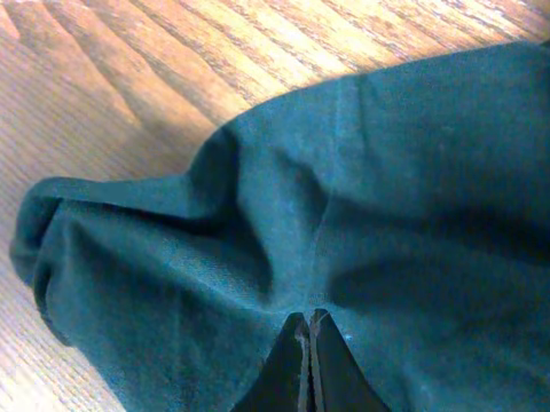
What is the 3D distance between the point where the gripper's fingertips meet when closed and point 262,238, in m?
0.049

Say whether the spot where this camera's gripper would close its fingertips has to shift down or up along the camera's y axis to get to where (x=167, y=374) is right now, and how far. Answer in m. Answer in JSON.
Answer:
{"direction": "down", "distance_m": 0.027}

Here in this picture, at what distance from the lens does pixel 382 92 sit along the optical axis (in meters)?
0.124

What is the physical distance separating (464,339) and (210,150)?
0.357ft

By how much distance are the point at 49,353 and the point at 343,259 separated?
0.136 m

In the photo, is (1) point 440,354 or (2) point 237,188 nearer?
(1) point 440,354

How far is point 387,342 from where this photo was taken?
12.1cm

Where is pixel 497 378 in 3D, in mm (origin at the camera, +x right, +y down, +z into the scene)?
(70, 54, 110)

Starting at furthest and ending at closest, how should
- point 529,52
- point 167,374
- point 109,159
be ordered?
point 109,159, point 167,374, point 529,52

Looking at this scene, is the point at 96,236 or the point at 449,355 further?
the point at 96,236

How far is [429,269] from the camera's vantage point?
118 mm

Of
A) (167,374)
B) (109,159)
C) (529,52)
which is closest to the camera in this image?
(529,52)

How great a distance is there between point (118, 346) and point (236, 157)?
0.082m

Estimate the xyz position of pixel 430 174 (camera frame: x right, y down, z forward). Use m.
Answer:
(0.052, -0.010, 0.119)

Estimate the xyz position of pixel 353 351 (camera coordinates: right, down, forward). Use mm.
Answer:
(27, 50, 125)

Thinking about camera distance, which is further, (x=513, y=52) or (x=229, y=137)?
(x=229, y=137)

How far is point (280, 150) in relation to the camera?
0.135m

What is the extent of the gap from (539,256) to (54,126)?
0.638 feet

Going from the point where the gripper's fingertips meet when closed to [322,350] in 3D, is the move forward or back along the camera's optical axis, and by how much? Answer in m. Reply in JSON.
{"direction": "back", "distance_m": 0.025}

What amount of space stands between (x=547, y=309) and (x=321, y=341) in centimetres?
8.1

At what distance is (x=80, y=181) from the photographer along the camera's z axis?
0.155 meters

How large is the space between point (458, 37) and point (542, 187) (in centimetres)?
5.6

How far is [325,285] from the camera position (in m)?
0.127

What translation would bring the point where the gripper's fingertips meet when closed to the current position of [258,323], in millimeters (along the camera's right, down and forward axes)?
(-14, 8, 41)

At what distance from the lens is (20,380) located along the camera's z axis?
0.570ft

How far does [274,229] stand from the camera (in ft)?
0.441

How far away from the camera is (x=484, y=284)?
113mm
